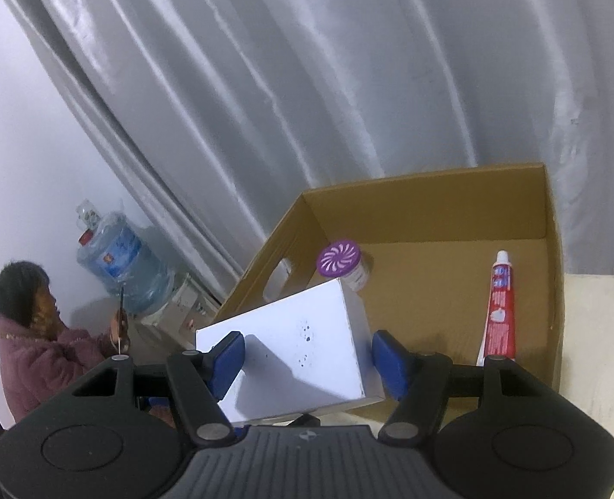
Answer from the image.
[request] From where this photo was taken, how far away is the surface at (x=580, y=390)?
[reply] Roughly 19.5 cm from the viewpoint.
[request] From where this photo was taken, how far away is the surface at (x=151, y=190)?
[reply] Roughly 80.5 cm from the viewpoint.
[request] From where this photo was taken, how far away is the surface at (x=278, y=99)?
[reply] Roughly 55.4 cm from the viewpoint.
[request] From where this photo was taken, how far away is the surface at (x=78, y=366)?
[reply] Roughly 59.8 cm from the viewpoint.
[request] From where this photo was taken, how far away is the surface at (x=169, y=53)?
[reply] Roughly 52.5 cm from the viewpoint.
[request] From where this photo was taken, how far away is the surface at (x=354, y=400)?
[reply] Roughly 10.7 cm from the viewpoint.
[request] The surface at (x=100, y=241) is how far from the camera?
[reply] Maybe 83.1 cm.
